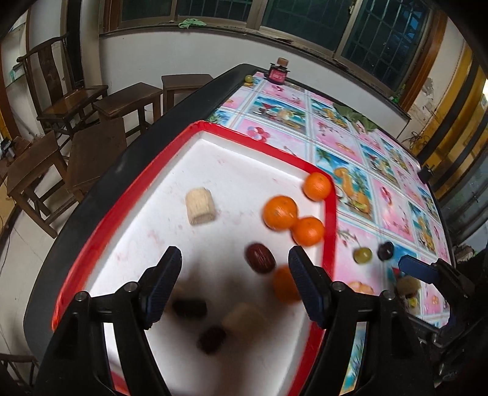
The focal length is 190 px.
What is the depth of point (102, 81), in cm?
117.8
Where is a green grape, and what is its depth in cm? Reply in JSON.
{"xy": [362, 255], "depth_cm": 18.7}
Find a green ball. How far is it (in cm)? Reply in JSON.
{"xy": [249, 78], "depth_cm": 44.7}
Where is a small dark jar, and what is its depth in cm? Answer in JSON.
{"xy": [278, 73], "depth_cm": 47.6}
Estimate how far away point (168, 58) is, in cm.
110.8
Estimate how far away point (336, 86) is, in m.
1.010
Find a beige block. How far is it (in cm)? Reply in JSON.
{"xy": [201, 206], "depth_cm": 16.7}
